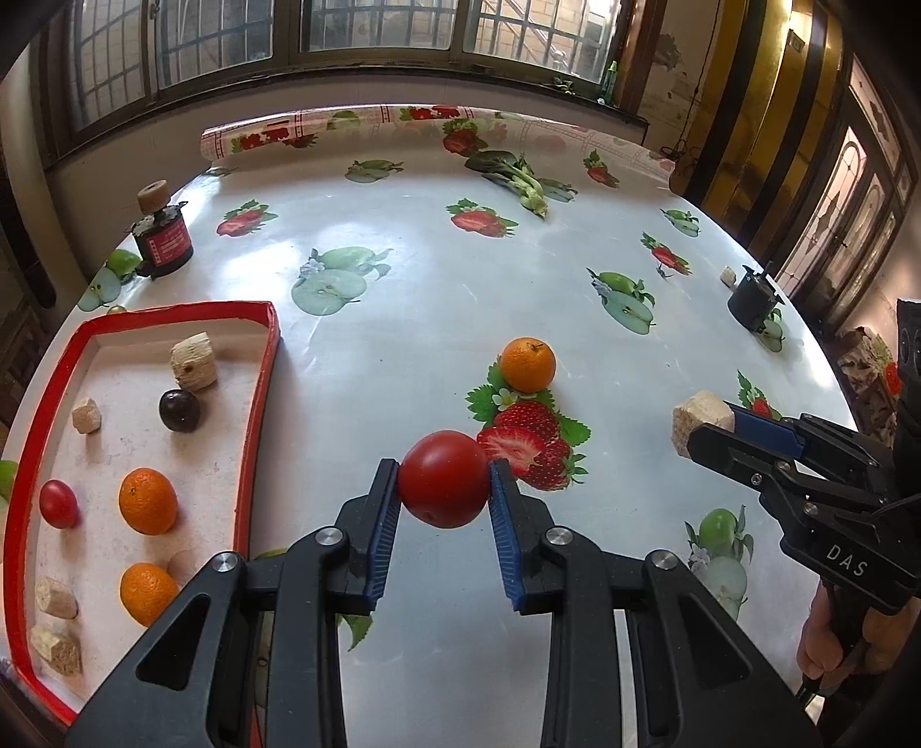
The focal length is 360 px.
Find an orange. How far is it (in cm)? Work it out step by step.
Pixel: (525, 362)
Edges: (515, 339), (540, 389)
Apparent size = sqrt((540 - 515)^2 + (389 - 339)^2) = 56 px
Real size ≈ 3.5 cm
Depth = focal length * real size / apparent size = 360 * 3.5 / 56 = 22.5 cm
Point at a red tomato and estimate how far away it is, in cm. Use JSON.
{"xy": [442, 481], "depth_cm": 10.6}
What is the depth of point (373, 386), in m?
0.217
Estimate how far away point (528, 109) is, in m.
0.985
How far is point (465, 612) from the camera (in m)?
0.143
